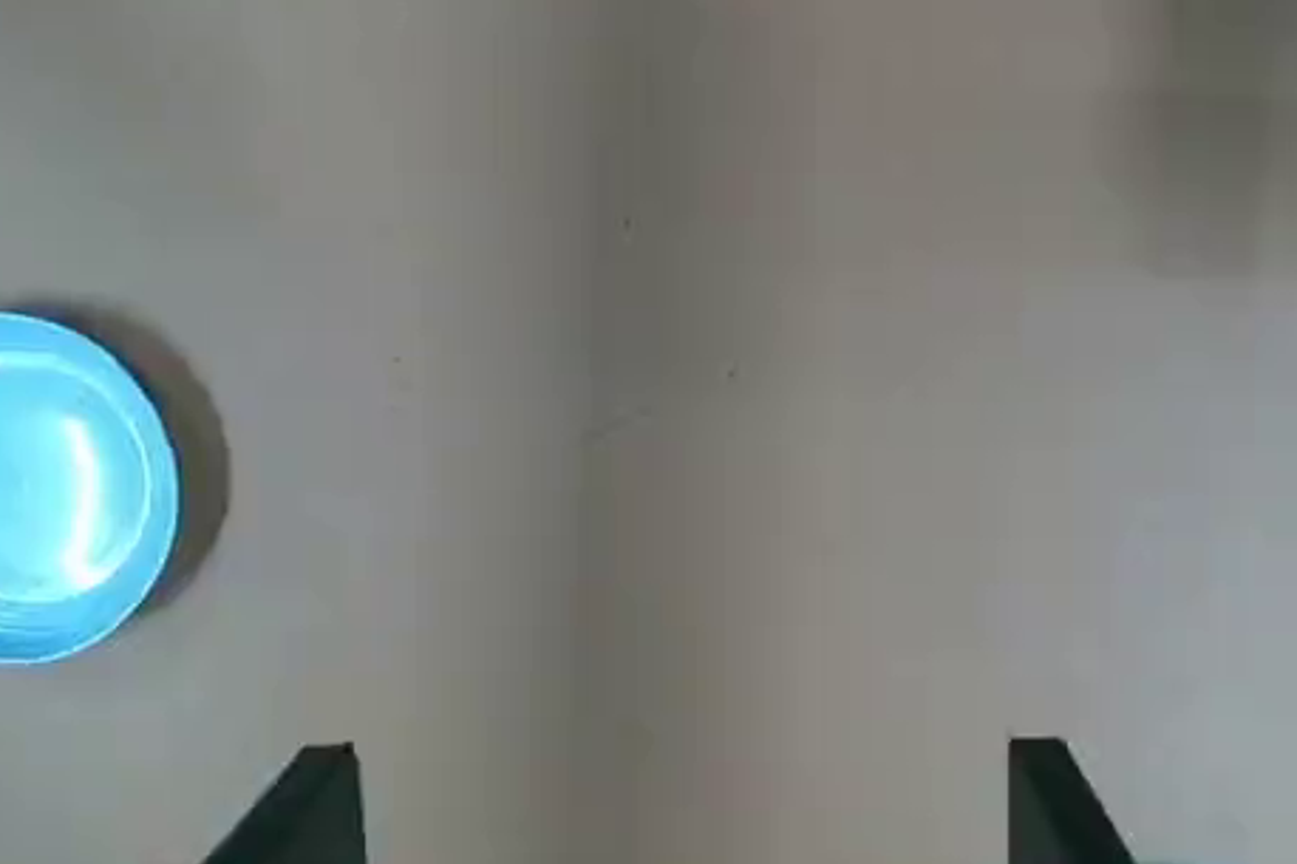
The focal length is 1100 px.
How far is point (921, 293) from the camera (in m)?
0.616
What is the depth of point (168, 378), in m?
0.630
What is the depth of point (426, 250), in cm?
62.1
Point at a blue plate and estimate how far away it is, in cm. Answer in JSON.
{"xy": [9, 528], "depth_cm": 63.6}
